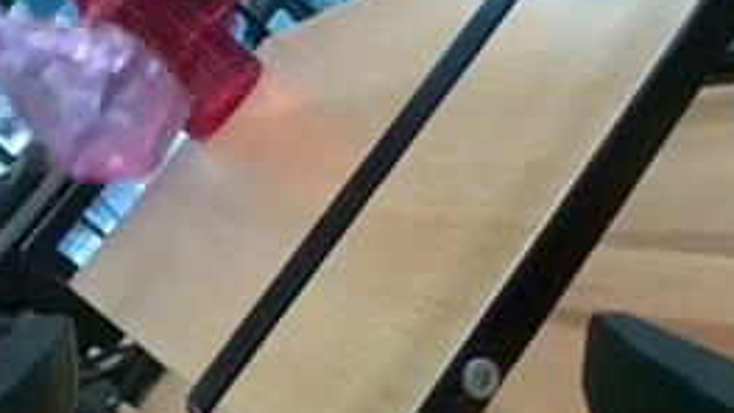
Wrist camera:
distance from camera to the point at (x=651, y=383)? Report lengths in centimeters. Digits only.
9.5
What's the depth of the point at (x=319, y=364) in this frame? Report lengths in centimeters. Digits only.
20.8
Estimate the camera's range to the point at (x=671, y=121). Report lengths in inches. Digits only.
7.4
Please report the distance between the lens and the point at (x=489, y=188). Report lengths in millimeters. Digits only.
204
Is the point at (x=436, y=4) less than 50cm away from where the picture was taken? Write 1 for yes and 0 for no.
1
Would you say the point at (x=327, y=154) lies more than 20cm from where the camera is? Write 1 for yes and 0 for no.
1
